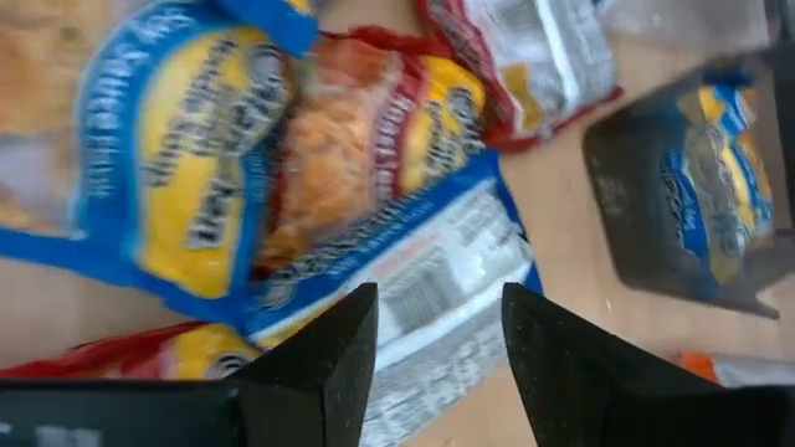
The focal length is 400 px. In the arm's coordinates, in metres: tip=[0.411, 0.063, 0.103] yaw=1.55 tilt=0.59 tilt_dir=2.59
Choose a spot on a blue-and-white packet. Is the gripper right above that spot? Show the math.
Blue-and-white packet: pixel (410, 304)
Where the gripper would land: (387, 295)
Error right in the image: about 0.010 m
Error up in the image: about -0.004 m
Image right, in the arm's axes = (cos(yaw), sin(yaw)) = (cos(1.55), sin(1.55)) = (0.021, 1.000)
Image up, in the arm's axes = (-sin(yaw), cos(yaw)) = (-1.000, 0.021)
Move = error right * image right + error up * image up = 0.010 * (0.021, 1.000) + (-0.004) * (-1.000, 0.021) = (0.004, 0.010) m
Target = tip + move = (0.411, 0.063) + (0.004, 0.010) = (0.415, 0.073) m
Distance to move = sqrt(0.004^2 + 0.010^2) = 0.011 m
Lined up (within 0.02 m)? 0.011 < 0.02, so yes
